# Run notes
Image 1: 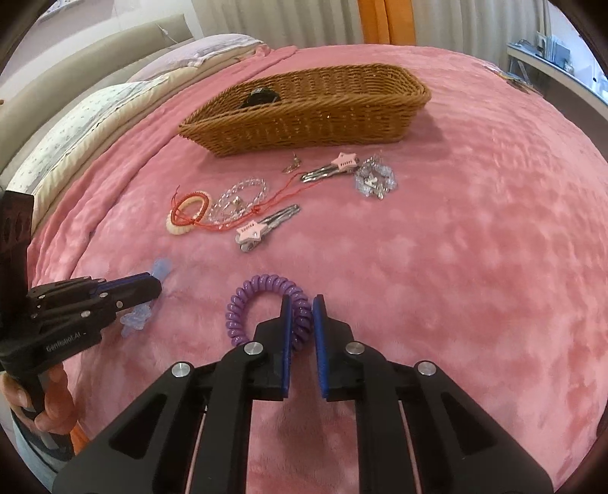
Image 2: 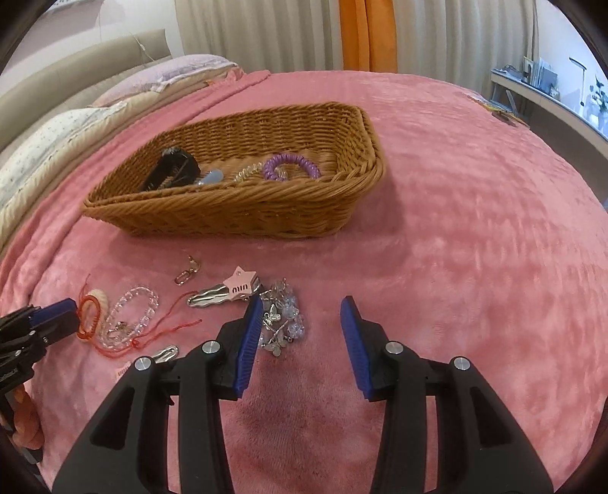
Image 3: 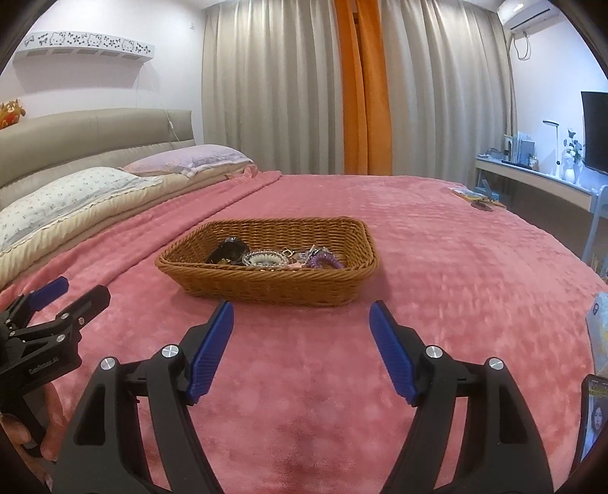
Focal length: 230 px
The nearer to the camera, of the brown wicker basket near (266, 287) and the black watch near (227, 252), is the brown wicker basket.
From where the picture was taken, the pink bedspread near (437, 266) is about 33 cm away.
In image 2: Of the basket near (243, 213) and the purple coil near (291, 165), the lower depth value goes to the basket.
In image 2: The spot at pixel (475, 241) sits 15 cm from the camera.
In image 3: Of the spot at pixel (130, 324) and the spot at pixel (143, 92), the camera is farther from the spot at pixel (143, 92).
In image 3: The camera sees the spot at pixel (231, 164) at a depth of 122 cm.
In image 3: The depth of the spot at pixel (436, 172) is 176 cm.
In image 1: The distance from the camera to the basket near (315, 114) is 19 cm.
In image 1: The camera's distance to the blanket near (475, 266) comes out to 12 cm.
